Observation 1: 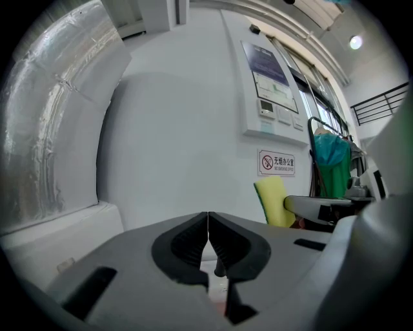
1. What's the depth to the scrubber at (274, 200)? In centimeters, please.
13.7 centimeters
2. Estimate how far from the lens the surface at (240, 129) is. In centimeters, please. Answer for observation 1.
39.6 centimeters
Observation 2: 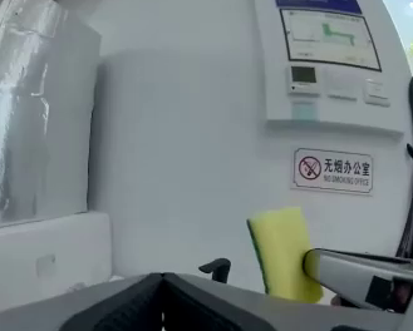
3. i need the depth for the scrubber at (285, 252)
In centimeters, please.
14.9 centimeters
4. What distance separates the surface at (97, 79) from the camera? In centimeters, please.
68.0 centimeters
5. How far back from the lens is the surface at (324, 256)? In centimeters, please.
14.6 centimeters
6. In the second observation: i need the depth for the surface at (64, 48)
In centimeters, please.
43.2 centimeters
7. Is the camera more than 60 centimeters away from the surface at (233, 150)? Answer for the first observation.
no
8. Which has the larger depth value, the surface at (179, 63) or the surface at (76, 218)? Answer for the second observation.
the surface at (179, 63)
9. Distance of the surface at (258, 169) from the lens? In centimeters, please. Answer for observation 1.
39.3 centimeters
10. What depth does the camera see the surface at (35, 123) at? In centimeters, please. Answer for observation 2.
36.0 centimeters
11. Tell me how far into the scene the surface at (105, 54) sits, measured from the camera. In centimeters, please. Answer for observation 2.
69.0 centimeters
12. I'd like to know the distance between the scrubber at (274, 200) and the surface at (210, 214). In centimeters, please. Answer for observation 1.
11.4 centimeters
